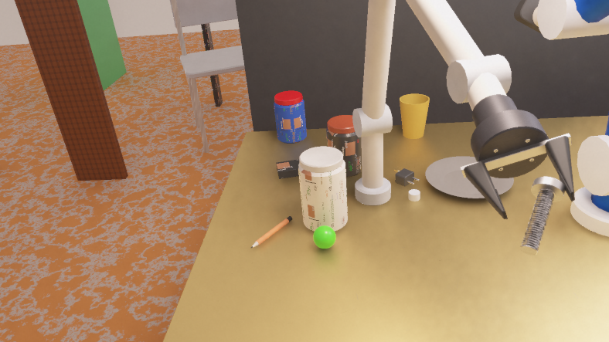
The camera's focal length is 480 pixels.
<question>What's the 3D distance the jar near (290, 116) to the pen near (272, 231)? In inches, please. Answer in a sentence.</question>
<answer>The real-world distance between the jar near (290, 116) and the pen near (272, 231) is approximately 16.2 in.</answer>
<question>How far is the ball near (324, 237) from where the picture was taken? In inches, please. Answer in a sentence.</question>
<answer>The scene depth at the ball near (324, 237) is 34.5 in.</answer>
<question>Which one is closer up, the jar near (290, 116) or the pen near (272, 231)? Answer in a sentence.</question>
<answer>Of the jar near (290, 116) and the pen near (272, 231), the one in front from the camera's view is the pen.</answer>
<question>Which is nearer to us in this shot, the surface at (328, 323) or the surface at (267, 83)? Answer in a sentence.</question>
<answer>When the surface at (328, 323) and the surface at (267, 83) are compared by distance to the camera, the closer is the surface at (328, 323).</answer>
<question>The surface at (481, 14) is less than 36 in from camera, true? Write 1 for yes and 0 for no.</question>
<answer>0</answer>
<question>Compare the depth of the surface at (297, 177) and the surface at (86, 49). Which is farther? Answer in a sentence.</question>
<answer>Between the surface at (86, 49) and the surface at (297, 177), the one that lies farther from the camera is the surface at (86, 49).</answer>
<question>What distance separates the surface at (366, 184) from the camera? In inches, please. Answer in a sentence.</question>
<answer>Measured from the camera, the surface at (366, 184) is 39.7 in away.</answer>
